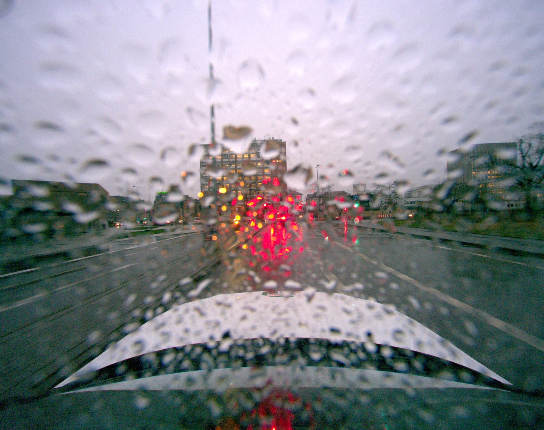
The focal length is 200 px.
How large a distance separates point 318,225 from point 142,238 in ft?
83.2

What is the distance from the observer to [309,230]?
113 ft

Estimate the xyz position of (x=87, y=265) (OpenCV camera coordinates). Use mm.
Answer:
(-6281, 1715, 6785)

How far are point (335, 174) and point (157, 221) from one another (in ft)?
128

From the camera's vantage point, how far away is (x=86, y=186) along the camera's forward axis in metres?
32.6

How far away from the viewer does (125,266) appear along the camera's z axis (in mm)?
6372

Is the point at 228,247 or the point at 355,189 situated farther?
the point at 355,189

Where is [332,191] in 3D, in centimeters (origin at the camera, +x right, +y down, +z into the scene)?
(765, -294, 2761)

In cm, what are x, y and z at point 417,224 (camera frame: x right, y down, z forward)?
(1303, 100, 1878)

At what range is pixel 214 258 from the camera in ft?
21.8

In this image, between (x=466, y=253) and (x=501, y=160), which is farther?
(x=501, y=160)

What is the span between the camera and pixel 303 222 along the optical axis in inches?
1365

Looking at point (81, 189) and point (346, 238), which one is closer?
point (346, 238)

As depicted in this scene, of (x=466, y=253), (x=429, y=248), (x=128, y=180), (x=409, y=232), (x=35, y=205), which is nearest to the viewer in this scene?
(x=466, y=253)

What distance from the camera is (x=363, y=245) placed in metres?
9.71

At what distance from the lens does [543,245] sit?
8.10 meters

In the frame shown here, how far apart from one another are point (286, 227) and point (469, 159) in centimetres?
2687

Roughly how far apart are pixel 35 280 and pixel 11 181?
126ft

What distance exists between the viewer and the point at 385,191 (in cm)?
2551

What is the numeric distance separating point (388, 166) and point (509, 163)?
568 inches

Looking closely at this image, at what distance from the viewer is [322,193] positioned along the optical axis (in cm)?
3402

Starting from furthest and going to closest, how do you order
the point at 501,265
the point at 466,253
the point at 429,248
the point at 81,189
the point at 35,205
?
1. the point at 81,189
2. the point at 35,205
3. the point at 429,248
4. the point at 466,253
5. the point at 501,265

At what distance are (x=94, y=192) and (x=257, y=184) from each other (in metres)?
26.5
